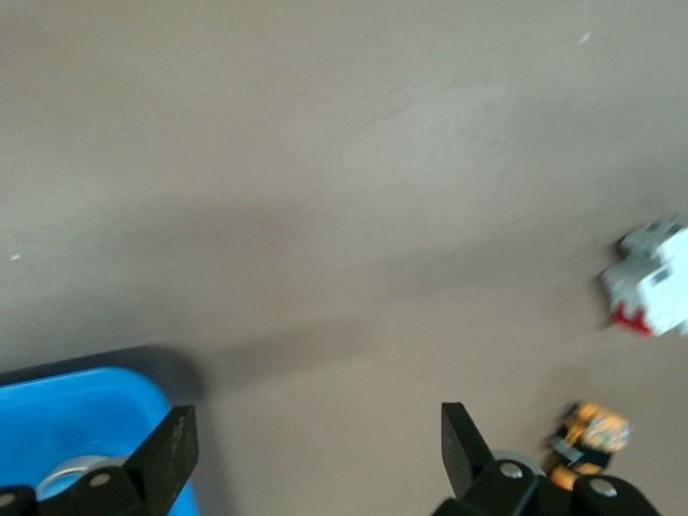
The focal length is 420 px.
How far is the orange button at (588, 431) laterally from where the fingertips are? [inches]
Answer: Probably 7.5 in to the right.
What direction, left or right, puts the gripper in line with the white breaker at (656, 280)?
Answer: That's right.
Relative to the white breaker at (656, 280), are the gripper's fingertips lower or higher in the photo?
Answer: The gripper's fingertips are lower in the photo.
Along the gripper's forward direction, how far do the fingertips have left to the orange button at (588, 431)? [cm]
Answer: Roughly 13.1 cm.
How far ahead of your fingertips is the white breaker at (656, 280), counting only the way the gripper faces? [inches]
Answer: 4.6 in forward.
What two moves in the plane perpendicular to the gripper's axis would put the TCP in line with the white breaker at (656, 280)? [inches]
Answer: It's 8.7 in to the right and 1.3 in up in the gripper's frame.
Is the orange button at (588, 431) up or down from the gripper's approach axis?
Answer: Go down.
